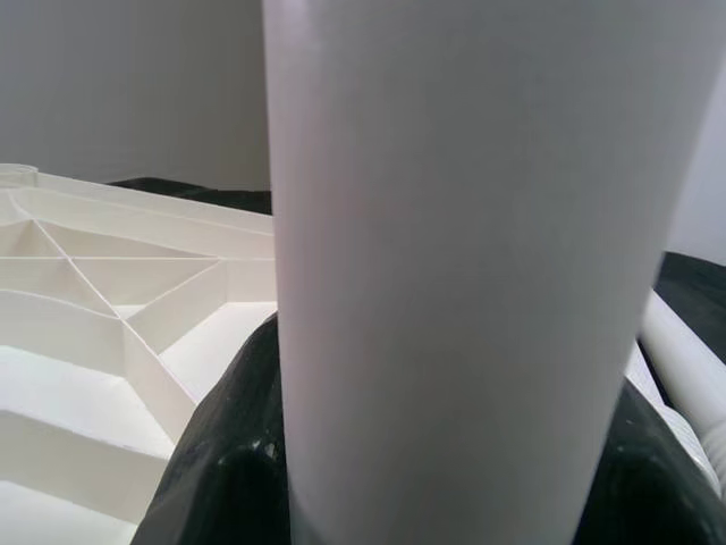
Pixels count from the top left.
<question>Let me know the depth of pixel (195,420). Tell me briefly.</question>
<answer>Approximately 0.064 m.</answer>
<question>Range to pixel (450,74)? Answer in a sentence.</question>
<answer>It's 0.043 m away.</answer>
<question>If you stretched a string from pixel (641,161) straight to pixel (593,288), how long would it be? Answer in a sentence.</question>
<answer>It comes to 0.015 m.</answer>
<question>If I drew a straight line from pixel (450,74) to pixel (683,457), how long would it be? Tell me briefly.</question>
<answer>Just about 0.058 m.</answer>
<question>what is distance of pixel (683,457) to the camera
Answer in a sentence.</question>
<answer>I'd estimate 0.061 m.</answer>
<question>Give me the depth of pixel (655,149). Answer in a sentence.</question>
<answer>It's 0.048 m away.</answer>
